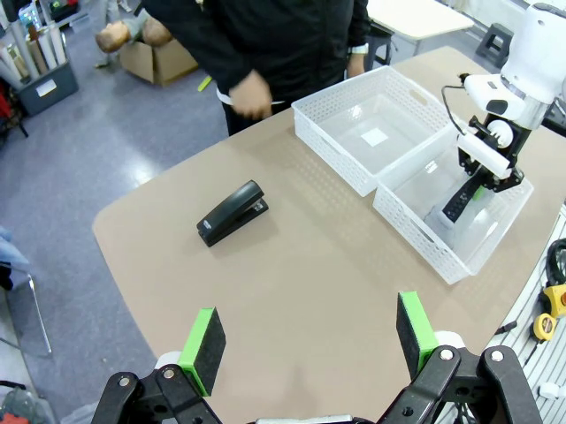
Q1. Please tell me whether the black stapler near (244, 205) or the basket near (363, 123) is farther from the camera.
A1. basket

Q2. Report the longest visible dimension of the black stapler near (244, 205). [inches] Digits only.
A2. 4.5

